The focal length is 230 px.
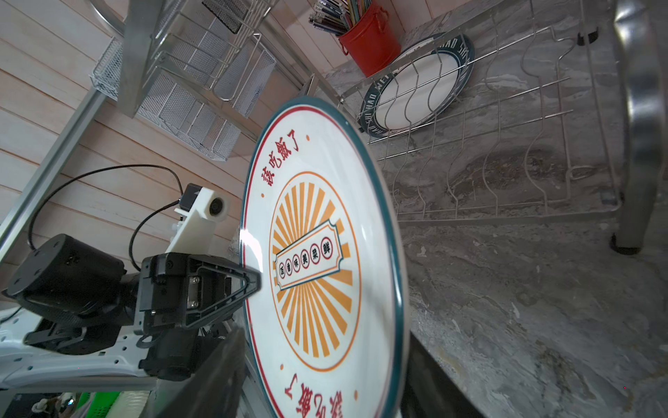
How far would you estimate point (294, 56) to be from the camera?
37.3 centimetres

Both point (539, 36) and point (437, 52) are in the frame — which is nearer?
point (539, 36)

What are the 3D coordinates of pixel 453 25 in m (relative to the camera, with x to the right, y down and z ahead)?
(0.248, -0.307, 0.426)

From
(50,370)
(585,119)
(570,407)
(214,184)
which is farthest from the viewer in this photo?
(214,184)

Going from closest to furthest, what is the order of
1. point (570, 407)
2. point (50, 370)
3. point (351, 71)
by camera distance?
point (570, 407) → point (50, 370) → point (351, 71)

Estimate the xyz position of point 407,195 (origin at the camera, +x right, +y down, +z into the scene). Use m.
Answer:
(0.134, -0.014, 0.349)

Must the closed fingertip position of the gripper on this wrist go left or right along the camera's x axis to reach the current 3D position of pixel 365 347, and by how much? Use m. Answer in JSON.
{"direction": "right", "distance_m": 0.021}

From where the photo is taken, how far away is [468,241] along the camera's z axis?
26.6 centimetres

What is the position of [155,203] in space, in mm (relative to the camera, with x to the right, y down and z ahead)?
(-462, -5, 667)

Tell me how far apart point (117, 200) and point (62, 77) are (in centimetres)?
27.8

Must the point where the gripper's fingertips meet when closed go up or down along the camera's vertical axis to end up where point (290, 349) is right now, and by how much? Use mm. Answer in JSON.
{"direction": "down", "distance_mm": 46}

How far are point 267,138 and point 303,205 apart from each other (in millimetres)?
62

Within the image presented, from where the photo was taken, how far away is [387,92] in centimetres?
46.6

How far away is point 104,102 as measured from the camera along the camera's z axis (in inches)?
22.52

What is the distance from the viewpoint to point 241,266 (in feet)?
0.807

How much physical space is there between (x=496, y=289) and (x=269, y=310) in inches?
8.75

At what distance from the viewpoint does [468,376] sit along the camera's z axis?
22.2cm

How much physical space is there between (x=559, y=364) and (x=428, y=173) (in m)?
0.224

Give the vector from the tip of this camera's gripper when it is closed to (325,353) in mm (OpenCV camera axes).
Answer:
(6, 29, 39)

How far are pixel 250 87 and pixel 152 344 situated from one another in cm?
61.3

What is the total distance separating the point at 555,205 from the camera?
0.745 feet

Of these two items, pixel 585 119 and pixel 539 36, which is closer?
pixel 585 119

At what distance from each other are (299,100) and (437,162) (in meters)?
0.271

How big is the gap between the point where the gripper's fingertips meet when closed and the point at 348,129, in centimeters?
8.1

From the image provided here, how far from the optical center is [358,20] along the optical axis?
44.4cm

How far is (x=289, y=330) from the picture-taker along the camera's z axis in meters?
0.173

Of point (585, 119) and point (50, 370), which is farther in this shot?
point (50, 370)
